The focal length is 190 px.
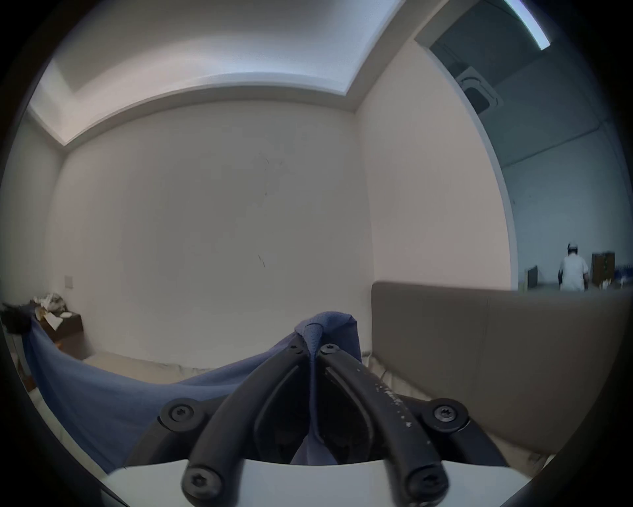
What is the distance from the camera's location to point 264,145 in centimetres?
107.2

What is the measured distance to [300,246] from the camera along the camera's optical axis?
3.524ft

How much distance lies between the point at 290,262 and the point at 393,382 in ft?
2.815

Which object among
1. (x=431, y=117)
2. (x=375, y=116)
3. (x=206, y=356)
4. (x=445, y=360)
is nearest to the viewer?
(x=445, y=360)

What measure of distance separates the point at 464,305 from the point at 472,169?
46.9 cm

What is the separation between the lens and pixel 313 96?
111.2 centimetres

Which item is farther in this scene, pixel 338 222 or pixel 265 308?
pixel 338 222

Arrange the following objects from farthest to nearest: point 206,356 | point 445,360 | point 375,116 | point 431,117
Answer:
point 375,116 → point 206,356 → point 431,117 → point 445,360

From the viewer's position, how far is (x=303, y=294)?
1054mm

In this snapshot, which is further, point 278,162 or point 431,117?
point 278,162

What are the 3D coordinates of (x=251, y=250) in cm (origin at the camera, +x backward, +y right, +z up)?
(-100.6, -36.3, 1.7)

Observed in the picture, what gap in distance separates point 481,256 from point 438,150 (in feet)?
1.526

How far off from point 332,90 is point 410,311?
158.0 centimetres

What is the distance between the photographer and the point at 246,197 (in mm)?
1020

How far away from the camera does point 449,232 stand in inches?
23.88

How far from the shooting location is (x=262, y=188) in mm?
1047

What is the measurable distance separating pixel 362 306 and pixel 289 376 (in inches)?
44.80

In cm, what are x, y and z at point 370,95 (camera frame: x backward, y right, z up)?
(-101.7, 39.5, 116.7)

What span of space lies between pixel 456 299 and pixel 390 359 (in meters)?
0.559

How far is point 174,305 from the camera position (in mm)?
861

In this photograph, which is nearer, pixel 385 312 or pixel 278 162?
pixel 385 312

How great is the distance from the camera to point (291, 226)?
107.2 centimetres

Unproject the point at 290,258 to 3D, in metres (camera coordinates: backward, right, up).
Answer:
(-1.054, -0.148, -0.027)
